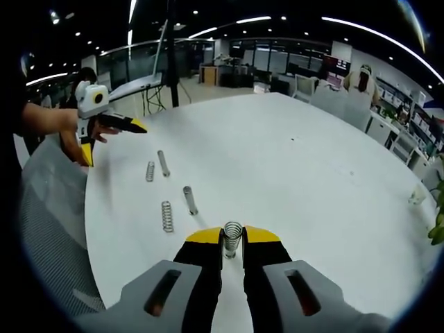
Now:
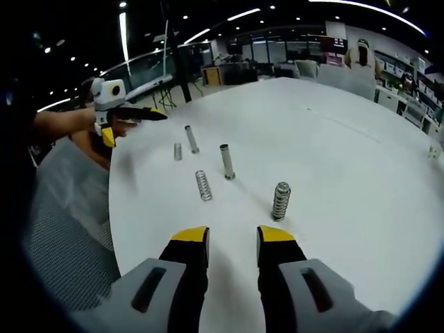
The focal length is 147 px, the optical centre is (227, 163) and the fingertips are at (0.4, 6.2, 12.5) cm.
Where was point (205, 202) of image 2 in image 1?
[168, 234]
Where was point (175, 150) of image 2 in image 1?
[148, 169]
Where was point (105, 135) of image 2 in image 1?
[83, 150]
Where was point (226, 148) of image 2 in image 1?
[189, 192]
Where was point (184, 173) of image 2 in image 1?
[153, 199]
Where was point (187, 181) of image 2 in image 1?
[155, 207]
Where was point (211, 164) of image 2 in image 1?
[179, 192]
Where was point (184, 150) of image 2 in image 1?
[157, 171]
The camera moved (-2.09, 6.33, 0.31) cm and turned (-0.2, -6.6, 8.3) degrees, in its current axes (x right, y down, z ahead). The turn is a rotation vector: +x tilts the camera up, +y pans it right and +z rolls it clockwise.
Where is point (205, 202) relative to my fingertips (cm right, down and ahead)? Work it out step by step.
Same point in image 1: (168, 234)
Lens distortion: too large to triangulate
Depth by eye ≈ 19.9 cm
Right of the camera ≈ -3.0 cm
Down from the camera ≈ 5.5 cm
Offset = (right, down, depth) - fingertips = (-3.0, 5.5, 19.9) - (0.4, 6.2, 12.5) = (-3.4, -0.7, 7.4) cm
If I closed now, would that point be between the fingertips? no
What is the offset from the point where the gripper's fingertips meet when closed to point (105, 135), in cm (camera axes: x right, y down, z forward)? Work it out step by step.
Same point in image 1: (83, 150)
Lens distortion: too large to triangulate
Depth by eye ≈ 17.8 cm
Right of the camera ≈ -20.4 cm
Down from the camera ≈ -4.7 cm
Offset = (right, down, depth) - fingertips = (-20.4, -4.7, 17.8) - (0.4, 6.2, 12.5) = (-20.8, -10.9, 5.3) cm
If I closed now, would that point be between the fingertips? no
